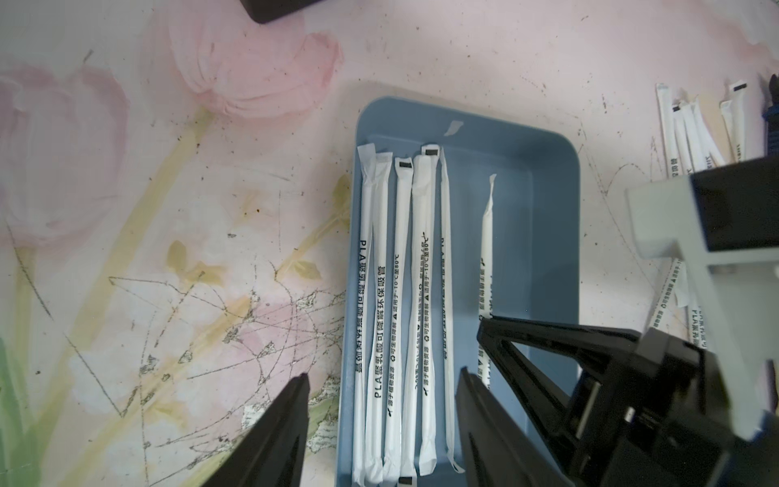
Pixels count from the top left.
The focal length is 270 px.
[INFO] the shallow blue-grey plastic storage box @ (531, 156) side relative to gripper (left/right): Right
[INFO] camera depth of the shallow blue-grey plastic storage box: 243 mm
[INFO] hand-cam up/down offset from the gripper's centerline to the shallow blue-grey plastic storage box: 39 mm up
